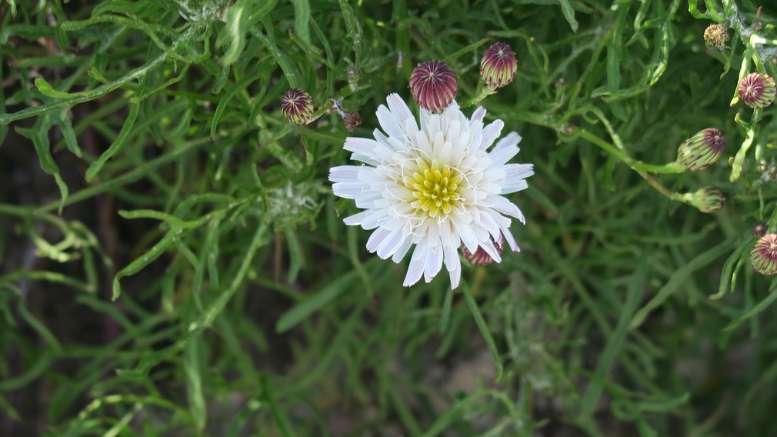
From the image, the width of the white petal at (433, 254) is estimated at 0.003 meters.
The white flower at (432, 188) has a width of 0.035 meters.
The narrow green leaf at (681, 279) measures 0.003 meters across.
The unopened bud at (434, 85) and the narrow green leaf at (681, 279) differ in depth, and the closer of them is the unopened bud.
